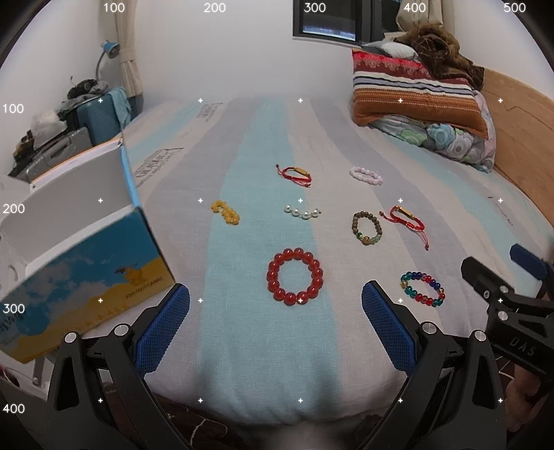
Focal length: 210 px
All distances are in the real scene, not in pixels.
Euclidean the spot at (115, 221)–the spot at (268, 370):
19.5cm
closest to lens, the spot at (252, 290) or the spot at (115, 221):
The spot at (115, 221)
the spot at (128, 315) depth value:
19.5cm
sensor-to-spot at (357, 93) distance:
78.0cm
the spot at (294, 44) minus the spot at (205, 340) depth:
70.3cm
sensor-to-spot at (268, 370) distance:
17.3cm
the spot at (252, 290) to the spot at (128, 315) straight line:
15.8cm
